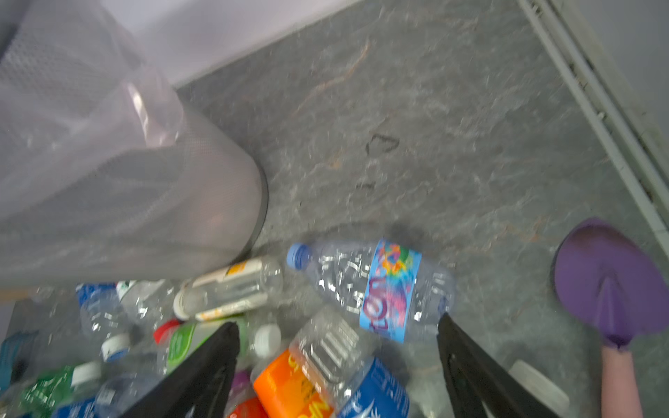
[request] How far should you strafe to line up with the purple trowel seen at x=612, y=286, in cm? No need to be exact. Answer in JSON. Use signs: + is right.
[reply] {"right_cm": 25}
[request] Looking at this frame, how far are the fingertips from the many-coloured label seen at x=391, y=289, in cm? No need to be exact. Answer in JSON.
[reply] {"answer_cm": 13}
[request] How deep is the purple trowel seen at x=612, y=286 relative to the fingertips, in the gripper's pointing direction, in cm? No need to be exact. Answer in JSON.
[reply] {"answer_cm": 9}
